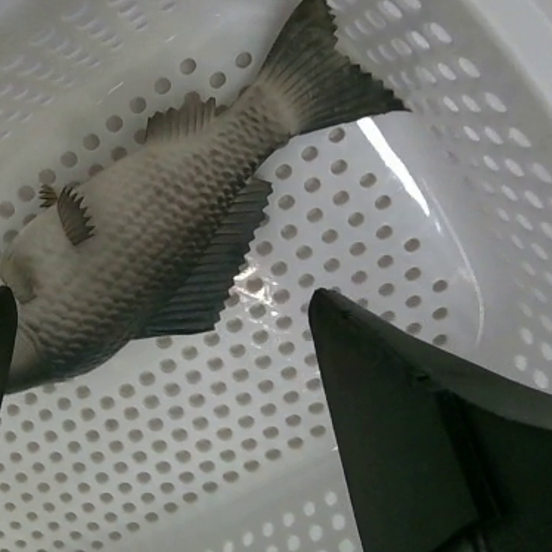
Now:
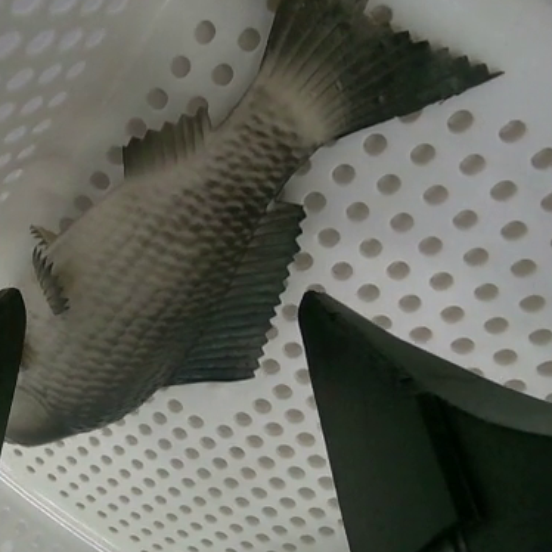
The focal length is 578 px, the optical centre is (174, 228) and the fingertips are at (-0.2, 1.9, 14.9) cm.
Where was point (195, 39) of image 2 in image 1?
[179, 69]
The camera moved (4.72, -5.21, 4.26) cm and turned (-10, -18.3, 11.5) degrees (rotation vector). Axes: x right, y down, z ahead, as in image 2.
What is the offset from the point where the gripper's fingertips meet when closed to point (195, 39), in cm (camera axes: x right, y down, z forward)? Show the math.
Same point in image 1: (179, 69)
Lens distortion: small
With the camera's turn undone = (179, 69) rotated by (10, 18.3, -11.5) degrees = (329, -75)
Parallax in x = 329 − 195 = 134 px
Pixels from centre = 329 − 174 = 155 px
Depth = (focal length × move right − pixels from centre × move ahead) ÷ parallax = (578 × 4.72 − 155 × 4.26) ÷ 134 = (2728.16 − 660.3) ÷ 134 = 2067.86 ÷ 134 = 15.4 cm
Right of the camera = (x − centre x) × depth ÷ focal length = (195 − 174) × 15.4 ÷ 578 = 0.6 cm
Down from the camera = (y − centre y) × depth ÷ focal length = (39 − 228) × 15.4 ÷ 578 = -5.0 cm
Offset = (right, down, depth) − fingertips = (0.6, -5.0, 15.4) − (-0.2, 1.9, 14.9) = (0.8, -6.9, 0.5) cm
Between the fingers? no
